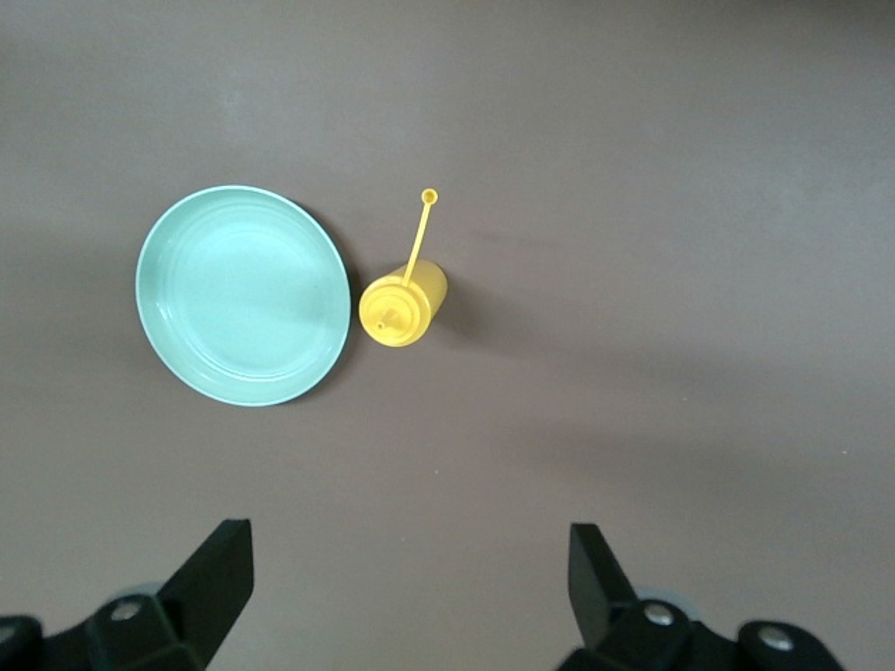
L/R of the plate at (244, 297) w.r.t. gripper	left
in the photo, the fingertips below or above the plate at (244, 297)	below
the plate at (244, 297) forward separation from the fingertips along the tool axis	349 millimetres
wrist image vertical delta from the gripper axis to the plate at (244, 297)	58 millimetres up
